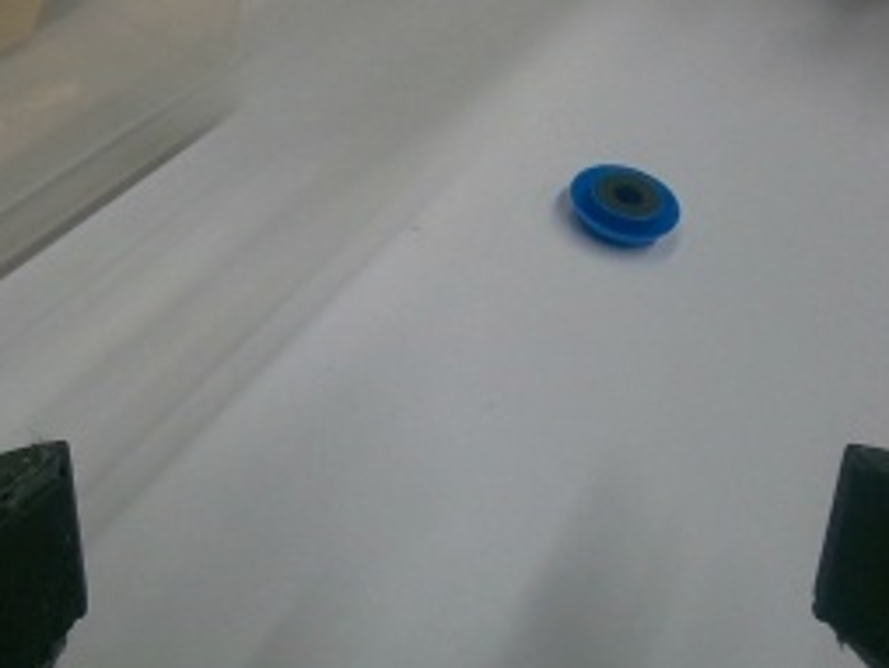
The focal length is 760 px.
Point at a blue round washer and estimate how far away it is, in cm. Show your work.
Pixel: (624, 204)
Edges: (575, 206), (677, 206)
Span in pixels = 677 - 575 = 102 px
Real span ≈ 2.8 cm
Distance from the camera = focal length × real span / span in pixels = 760 × 2.8 / 102 = 20.9 cm
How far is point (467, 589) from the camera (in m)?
0.145
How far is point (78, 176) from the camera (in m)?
0.199
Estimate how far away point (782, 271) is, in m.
0.204
